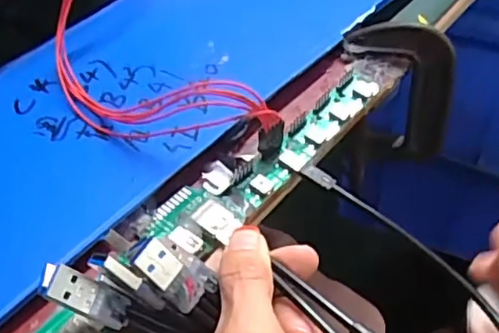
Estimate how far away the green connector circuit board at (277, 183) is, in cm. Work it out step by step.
Endpoints: (173, 241), (392, 65)
Actual size ≈ 13.0 cm
Apparent size = √((392 − 173)² + (241 − 65)²) = 281 px
Focal length ≈ 600 px
Distance from the camera = focal length × actual size ÷ apparent size = 600 × 13.0 ÷ 281 = 27.8 cm
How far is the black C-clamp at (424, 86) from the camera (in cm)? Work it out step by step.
Endpoints: (408, 23), (408, 158)
Actual size ≈ 7.5 cm
Apparent size = 158 − 23 = 135 px
Distance from the camera = focal length × actual size ÷ apparent size = 600 × 7.5 ÷ 135 = 33.3 cm
